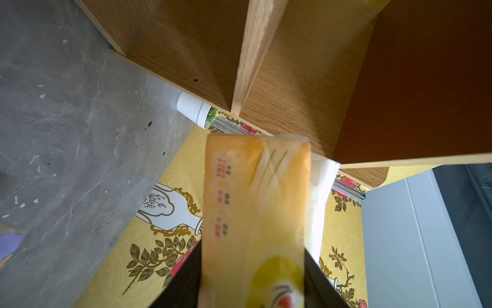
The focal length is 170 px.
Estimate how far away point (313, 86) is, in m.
0.25
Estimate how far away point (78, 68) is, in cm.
18.4
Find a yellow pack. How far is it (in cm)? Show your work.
Position in the image: (257, 169)
Opposite edges: (203, 219), (304, 224)
Size in the image = √((304 - 203)² + (224 - 219)²) = 101 px
True size ≈ 4.1 cm
Depth = focal length × true size / size in the image = 170 × 4.1 / 101 = 6.9 cm
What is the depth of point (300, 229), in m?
0.07
